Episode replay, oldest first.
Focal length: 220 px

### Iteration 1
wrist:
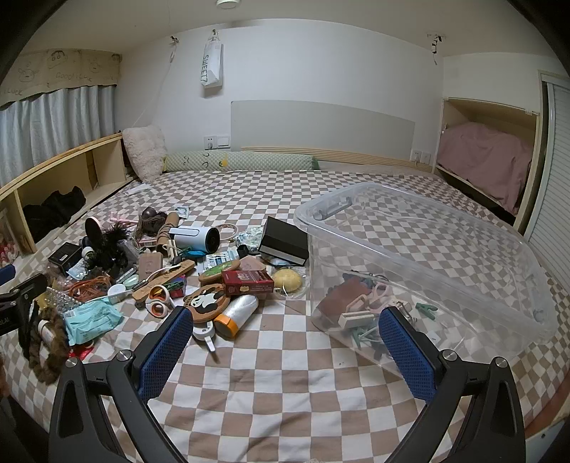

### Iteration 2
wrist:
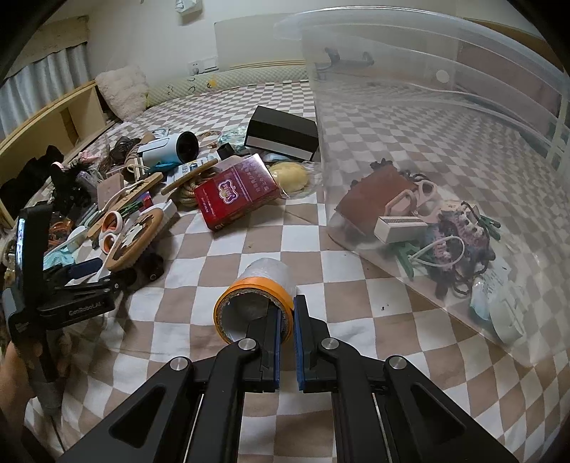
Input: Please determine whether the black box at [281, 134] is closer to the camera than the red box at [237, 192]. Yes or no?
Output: no
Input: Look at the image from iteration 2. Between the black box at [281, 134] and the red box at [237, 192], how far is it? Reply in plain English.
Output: The distance is about 0.145 m.
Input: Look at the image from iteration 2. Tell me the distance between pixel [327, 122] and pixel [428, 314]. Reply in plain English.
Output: 0.180 m or so.
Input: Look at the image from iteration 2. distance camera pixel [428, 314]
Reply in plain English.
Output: Maybe 0.159 m.
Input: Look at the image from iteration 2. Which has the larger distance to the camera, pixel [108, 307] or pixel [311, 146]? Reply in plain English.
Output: It would be pixel [311, 146].
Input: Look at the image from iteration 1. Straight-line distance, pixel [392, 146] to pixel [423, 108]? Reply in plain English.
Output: Around 0.378 m.
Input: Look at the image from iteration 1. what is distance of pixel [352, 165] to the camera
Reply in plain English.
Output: The depth is 1.231 m.
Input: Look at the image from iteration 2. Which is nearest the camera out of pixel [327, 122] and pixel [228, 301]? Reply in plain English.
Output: Pixel [228, 301], I think.
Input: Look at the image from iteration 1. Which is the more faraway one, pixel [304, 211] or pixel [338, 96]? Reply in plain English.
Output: Probably pixel [338, 96].
